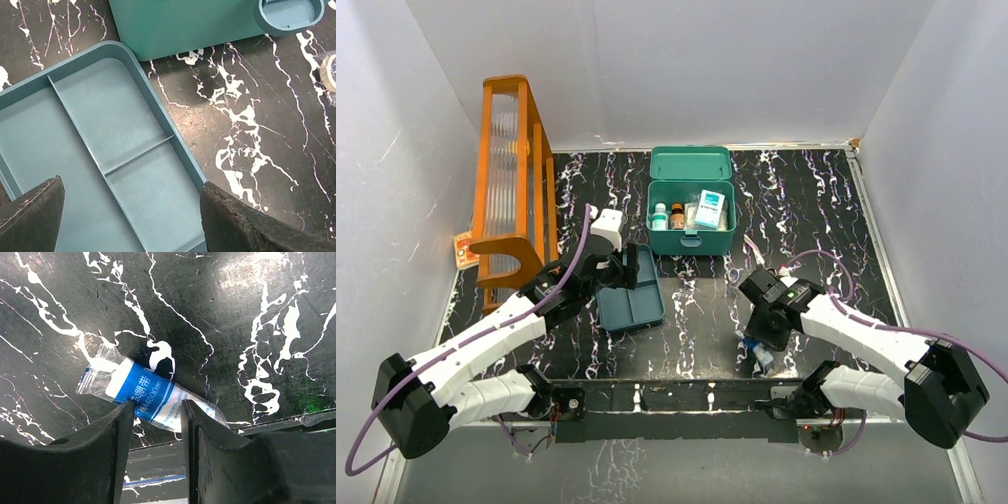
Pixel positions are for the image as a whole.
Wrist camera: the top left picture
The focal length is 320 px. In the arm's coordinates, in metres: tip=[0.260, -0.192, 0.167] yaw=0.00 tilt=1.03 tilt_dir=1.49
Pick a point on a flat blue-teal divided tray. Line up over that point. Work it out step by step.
Flat blue-teal divided tray: pixel (87, 187)
Spot straight below the gripper: (111, 193)
Offset right in the picture ≈ -0.022 m
Offset up in the picture ≈ 0.005 m
Picture right, in the arm's axes = (cos(yaw), sin(yaw)) = (cos(0.00), sin(0.00)) = (1.000, 0.000)
Picture up, in the arm's axes = (-sin(yaw), cos(yaw)) = (0.000, 1.000)
Move = offset right × picture right + offset up × picture up = -0.022 × (1.000, 0.000) + 0.005 × (0.000, 1.000) = (-0.022, 0.005) m
Target = tip + move = (0.260, -0.192) + (-0.022, 0.005) = (0.238, -0.187) m
Distance to move = √((-0.022)² + 0.005²) = 0.023 m
Lined up before moving (within 0.02 m)? 0.023 ≥ 0.02, so no
